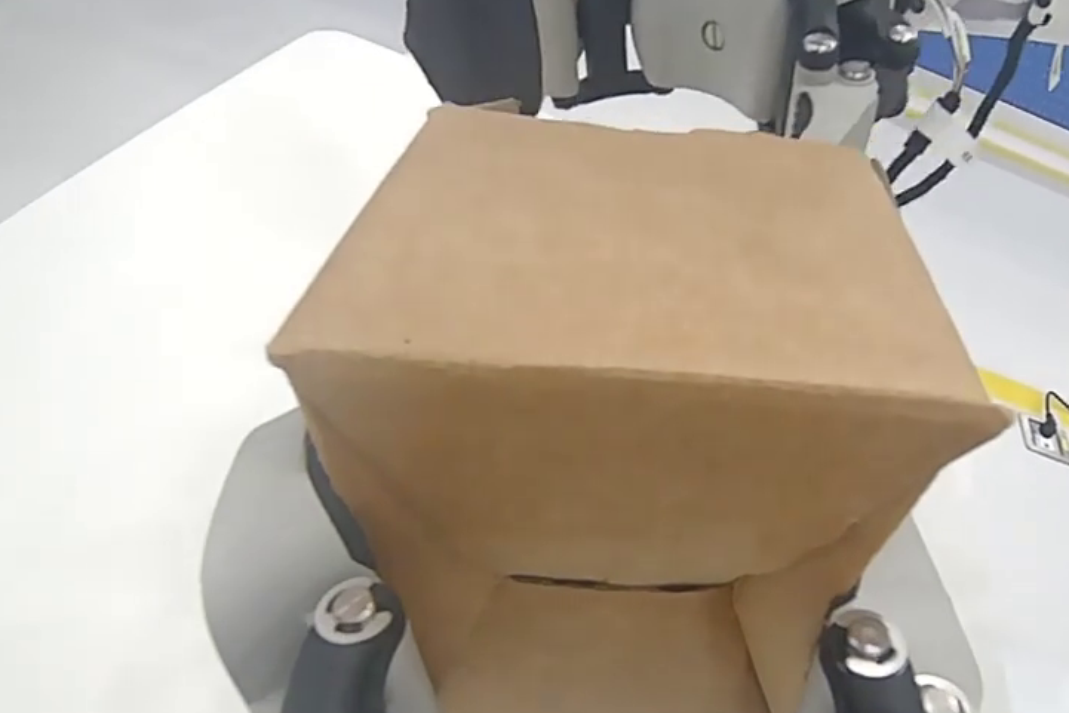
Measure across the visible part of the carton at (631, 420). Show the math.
True span ≈ 8.1 cm
Opposite edges: (356, 219), (853, 582)
Span in pixels = √((853 - 356)² + (582 - 219)²) = 615 px
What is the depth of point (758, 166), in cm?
10.9
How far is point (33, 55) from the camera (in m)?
1.507
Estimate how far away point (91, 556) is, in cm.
27.6
